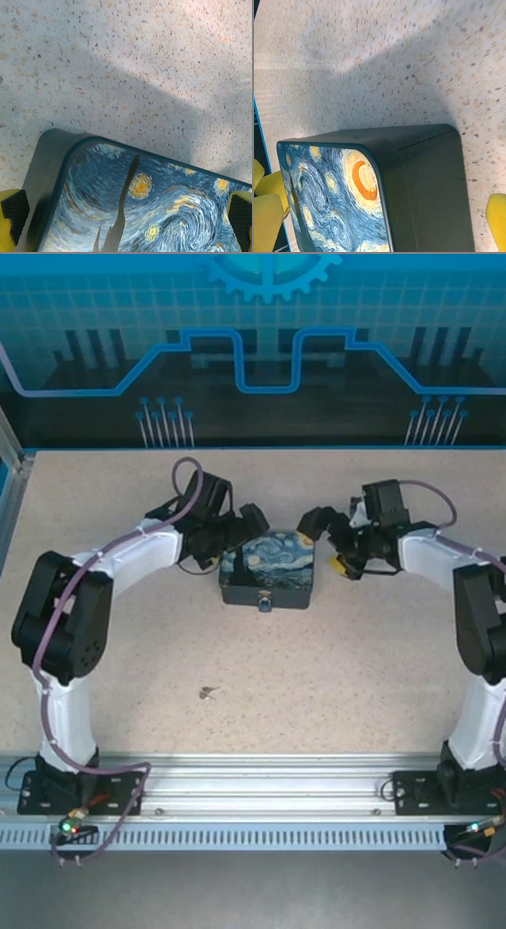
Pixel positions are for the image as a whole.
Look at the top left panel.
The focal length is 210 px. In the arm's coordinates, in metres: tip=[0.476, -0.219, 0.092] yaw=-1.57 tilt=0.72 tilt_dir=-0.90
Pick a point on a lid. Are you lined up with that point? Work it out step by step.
Lid: at (155, 210)
Spot straight below the gripper: (123, 199)
Gap right in the image ≈ 0.019 m
Gap up in the image ≈ -0.010 m
Image right, in the arm's axes = (cos(yaw), sin(yaw)) = (cos(-1.57), sin(-1.57)) = (0.001, -1.000)
Image up, in the arm's axes = (-sin(yaw), cos(yaw)) = (1.000, 0.001)
Move = gap right * image right + gap up * image up = 0.019 * (0.001, -1.000) + (-0.010) * (1.000, 0.001) = (-0.010, -0.019) m
New position = tip + move = (0.476, -0.219) + (-0.010, -0.019) = (0.466, -0.238) m
Length of the move = sqrt((-0.010)^2 + (-0.019)^2) = 0.021 m
Lined up (within 0.02 m)? 0.021 >= 0.02, so no
